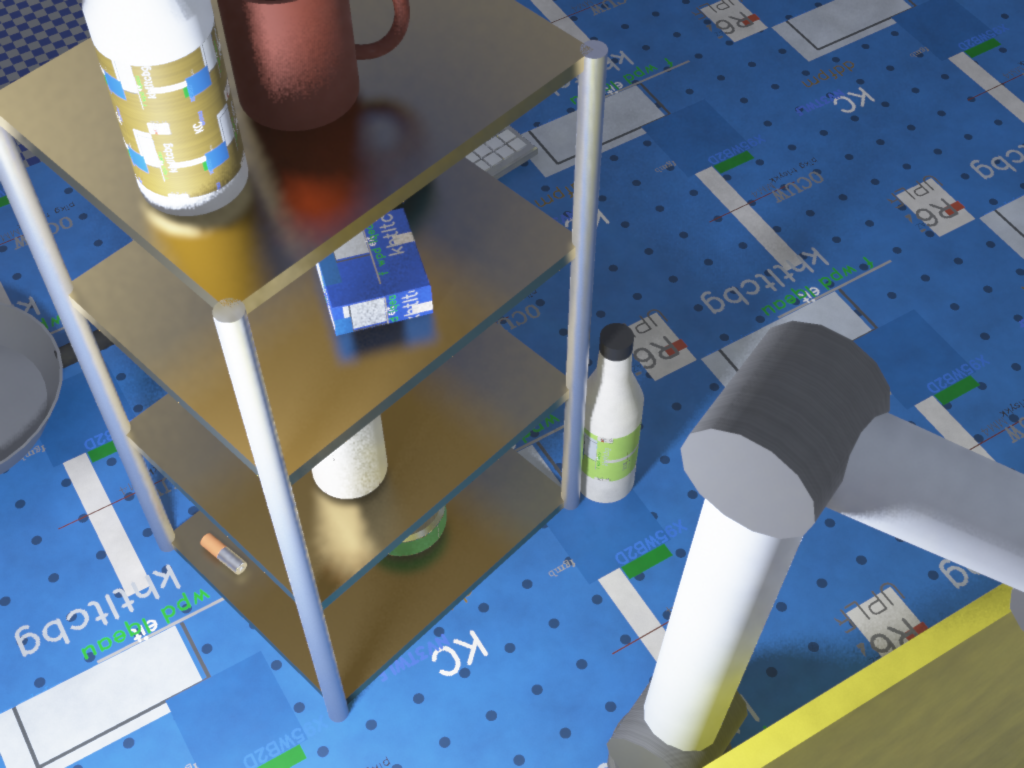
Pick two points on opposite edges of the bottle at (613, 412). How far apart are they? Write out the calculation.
Physical span: about 5.1 cm
Edges: (585, 411), (641, 414)
Span in the image = sqrt((641 - 585)^2 + (414 - 411)^2) = 56 px
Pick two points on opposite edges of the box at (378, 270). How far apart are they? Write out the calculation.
Physical span: about 7.4 cm
Edges: (322, 287), (420, 259)
Span in the image = sqrt((420 - 322)^2 + (287 - 259)^2) = 102 px
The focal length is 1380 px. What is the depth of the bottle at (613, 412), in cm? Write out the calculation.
Depth = focal length * physical span / span in the image = 1380 * 5.1 / 56 = 125.7 cm
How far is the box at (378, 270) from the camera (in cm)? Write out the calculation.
Depth = focal length * physical span / span in the image = 1380 * 7.4 / 102 = 100.1 cm
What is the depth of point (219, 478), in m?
1.161
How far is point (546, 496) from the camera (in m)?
1.368
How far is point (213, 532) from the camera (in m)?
1.346
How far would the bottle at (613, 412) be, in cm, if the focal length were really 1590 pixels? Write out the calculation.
Depth = focal length * physical span / span in the image = 1590 * 5.1 / 56 = 144.8 cm
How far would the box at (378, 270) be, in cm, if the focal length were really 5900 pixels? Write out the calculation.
Depth = focal length * physical span / span in the image = 5900 * 7.4 / 102 = 428.0 cm
